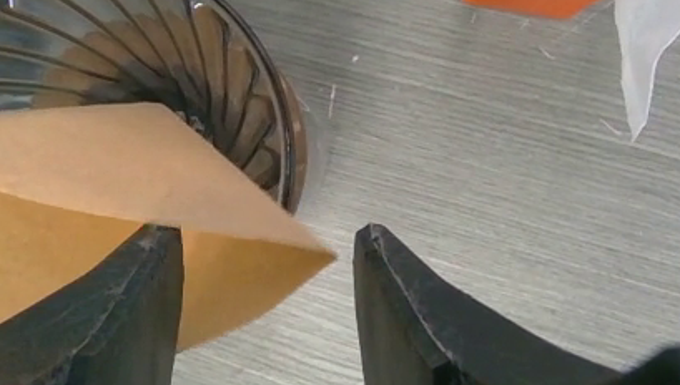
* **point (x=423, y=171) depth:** 37.6 centimetres
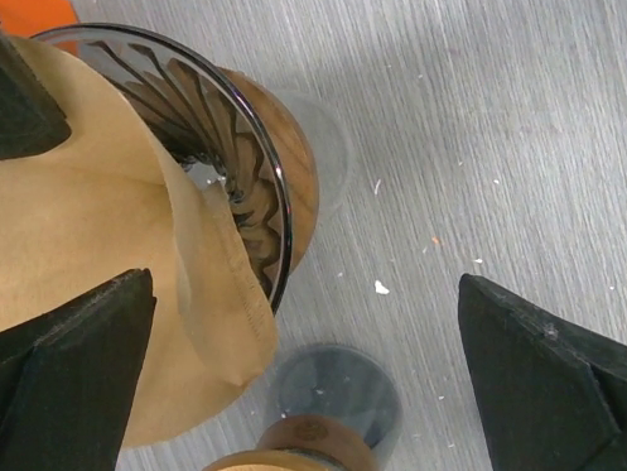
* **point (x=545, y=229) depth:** 32.4 centimetres
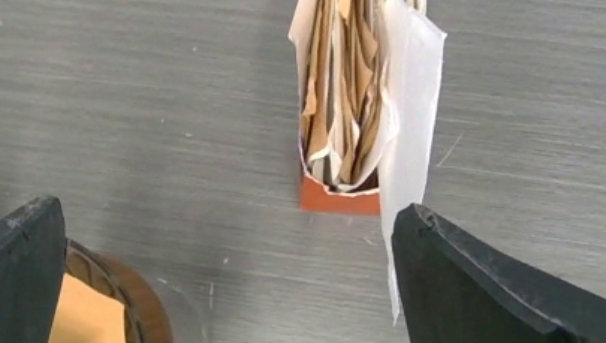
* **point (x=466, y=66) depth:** 45.9 centimetres
